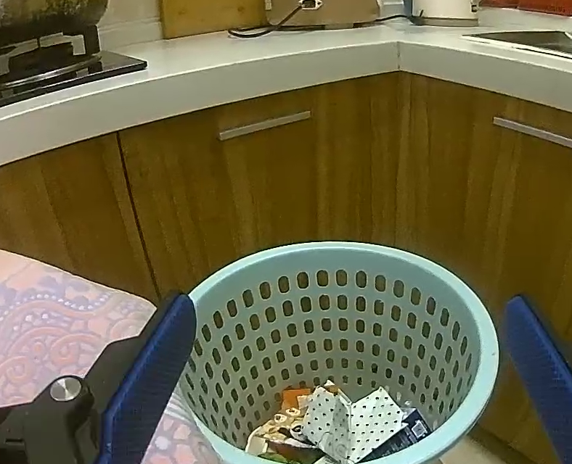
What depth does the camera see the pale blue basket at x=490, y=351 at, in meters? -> Around 0.302 meters.
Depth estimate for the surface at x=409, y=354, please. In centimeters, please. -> Around 45.0 centimeters.
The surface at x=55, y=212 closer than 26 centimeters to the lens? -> No.
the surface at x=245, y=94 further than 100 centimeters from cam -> No.
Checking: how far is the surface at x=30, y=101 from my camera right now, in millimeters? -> Around 467 millimeters.
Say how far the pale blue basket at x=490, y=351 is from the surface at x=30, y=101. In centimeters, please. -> Around 55.2 centimeters.
